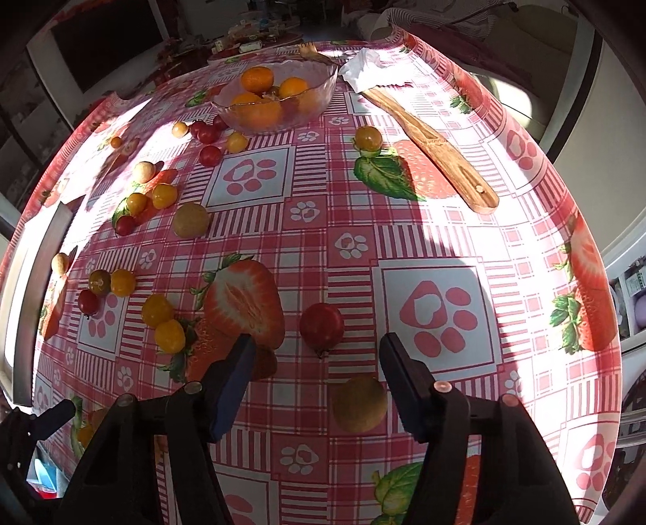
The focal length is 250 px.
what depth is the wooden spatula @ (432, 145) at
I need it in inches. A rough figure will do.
7 inches

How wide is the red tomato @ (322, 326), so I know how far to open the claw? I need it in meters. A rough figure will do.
0.02 meters

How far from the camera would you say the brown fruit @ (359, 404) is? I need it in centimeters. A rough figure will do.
9 centimeters

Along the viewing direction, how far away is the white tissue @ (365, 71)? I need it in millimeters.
214 millimeters

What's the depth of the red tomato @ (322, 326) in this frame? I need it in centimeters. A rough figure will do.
11 centimeters

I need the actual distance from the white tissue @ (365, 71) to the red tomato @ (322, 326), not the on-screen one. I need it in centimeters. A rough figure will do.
29 centimeters

